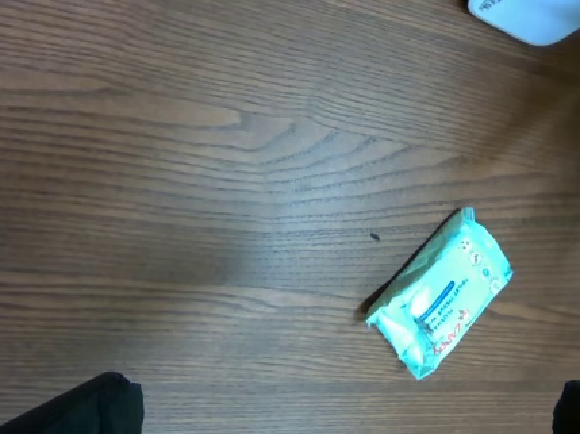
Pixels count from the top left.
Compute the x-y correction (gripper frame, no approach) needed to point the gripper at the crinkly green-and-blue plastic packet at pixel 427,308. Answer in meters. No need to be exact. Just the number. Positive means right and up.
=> 0.06, -0.12
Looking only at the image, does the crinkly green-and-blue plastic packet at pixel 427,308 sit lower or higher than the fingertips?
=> Higher
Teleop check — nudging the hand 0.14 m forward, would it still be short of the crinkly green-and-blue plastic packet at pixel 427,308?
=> Yes
